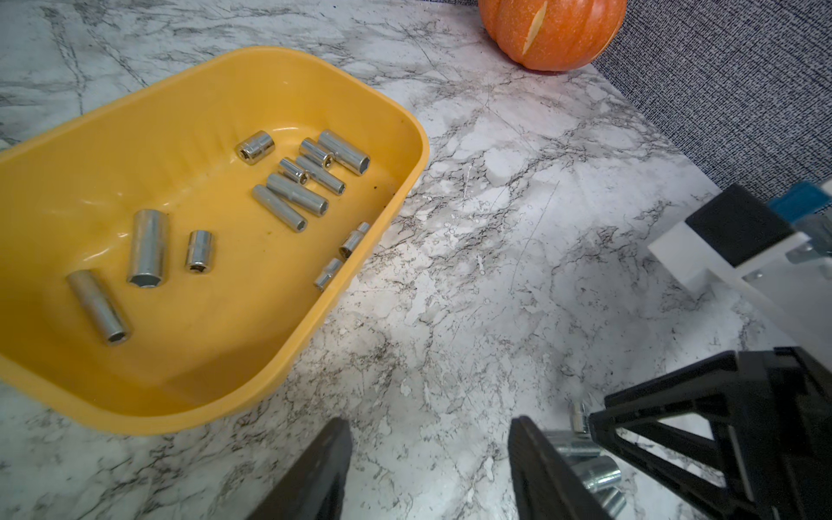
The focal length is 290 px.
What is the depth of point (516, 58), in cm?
43.4
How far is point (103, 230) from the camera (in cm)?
17.5
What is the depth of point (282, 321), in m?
0.19
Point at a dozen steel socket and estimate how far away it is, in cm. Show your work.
Position in the image: (292, 189)
Edges: (267, 178), (326, 210)
Size in the image = √((326 − 267)² + (210 − 178)²) = 67 px
Physical size ≈ 4.9 cm
Distance from the camera = focal length × physical size ÷ size in the image = 290 × 4.9 ÷ 67 = 21.2 cm
